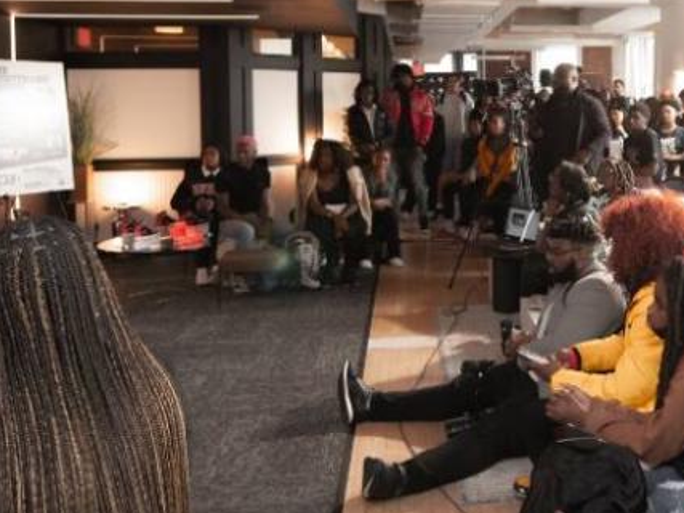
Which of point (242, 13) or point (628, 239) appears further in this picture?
point (242, 13)

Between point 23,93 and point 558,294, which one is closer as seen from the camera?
point 558,294

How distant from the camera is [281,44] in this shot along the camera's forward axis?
37.2ft

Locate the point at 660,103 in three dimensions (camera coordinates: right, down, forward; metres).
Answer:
(3.35, -1.61, 10.72)

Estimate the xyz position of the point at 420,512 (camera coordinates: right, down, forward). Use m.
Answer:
(0.29, 0.94, 3.72)

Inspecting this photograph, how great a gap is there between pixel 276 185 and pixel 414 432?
23.6 feet

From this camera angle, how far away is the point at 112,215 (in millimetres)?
10319

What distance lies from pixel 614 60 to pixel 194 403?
719 inches

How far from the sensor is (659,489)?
259 cm

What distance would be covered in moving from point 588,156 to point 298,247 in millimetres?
2347

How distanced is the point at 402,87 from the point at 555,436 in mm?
7624

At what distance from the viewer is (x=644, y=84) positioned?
19.5 m

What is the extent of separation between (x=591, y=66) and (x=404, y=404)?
65.9ft

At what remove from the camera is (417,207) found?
12.0 metres

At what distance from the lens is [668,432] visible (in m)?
2.58

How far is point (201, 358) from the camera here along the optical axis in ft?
19.8

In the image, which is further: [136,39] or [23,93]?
[136,39]

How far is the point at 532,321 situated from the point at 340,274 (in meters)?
3.24

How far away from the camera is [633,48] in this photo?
65.2 feet

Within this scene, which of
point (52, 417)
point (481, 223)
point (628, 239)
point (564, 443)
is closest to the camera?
point (52, 417)

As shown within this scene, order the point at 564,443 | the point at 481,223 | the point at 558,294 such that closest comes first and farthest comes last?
the point at 564,443, the point at 558,294, the point at 481,223

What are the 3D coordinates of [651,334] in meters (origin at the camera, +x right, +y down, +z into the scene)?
(0.88, 0.22, 2.90)

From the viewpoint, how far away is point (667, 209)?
3.25 m
